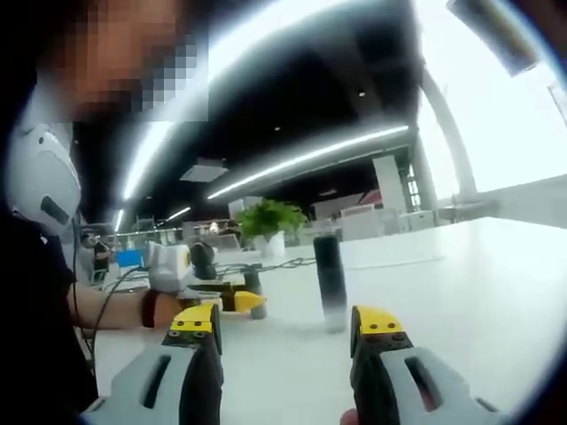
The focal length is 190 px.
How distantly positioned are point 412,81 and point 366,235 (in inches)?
105.19

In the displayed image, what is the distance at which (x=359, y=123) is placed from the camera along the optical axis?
3.112 m

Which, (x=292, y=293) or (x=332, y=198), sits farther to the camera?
(x=332, y=198)

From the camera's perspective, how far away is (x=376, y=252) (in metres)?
0.624

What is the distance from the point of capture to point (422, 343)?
0.122 meters

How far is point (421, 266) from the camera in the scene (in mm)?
350

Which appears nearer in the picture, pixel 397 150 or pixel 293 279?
pixel 293 279

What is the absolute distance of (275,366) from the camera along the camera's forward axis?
5.78 inches

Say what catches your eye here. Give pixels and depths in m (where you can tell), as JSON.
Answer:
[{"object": "potted plant", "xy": [269, 223], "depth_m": 0.910}, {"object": "cosmetic bottle", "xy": [330, 282], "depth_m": 0.203}, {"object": "cap", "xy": [255, 291], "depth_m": 0.273}, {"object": "table", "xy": [469, 292]}]

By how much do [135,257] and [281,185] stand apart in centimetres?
446.3

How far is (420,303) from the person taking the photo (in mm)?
201

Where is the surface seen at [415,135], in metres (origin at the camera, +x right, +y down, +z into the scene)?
(2.876, -1.926, 3.366)

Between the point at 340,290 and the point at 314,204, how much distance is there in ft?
15.971

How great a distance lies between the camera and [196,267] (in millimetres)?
583

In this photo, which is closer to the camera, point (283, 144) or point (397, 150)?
point (283, 144)

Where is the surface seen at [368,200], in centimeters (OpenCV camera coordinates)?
(201.0, -47.8, 469.3)

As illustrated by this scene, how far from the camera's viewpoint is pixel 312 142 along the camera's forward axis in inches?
143.57

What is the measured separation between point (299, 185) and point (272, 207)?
429.8 centimetres
